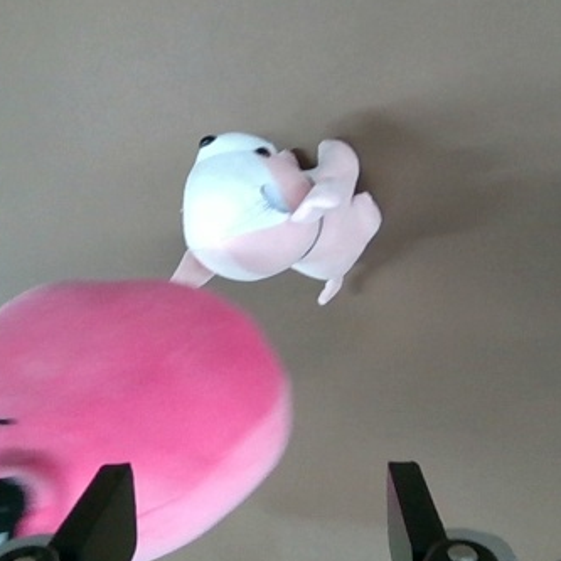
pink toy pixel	<113, 401>
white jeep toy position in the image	white jeep toy not found
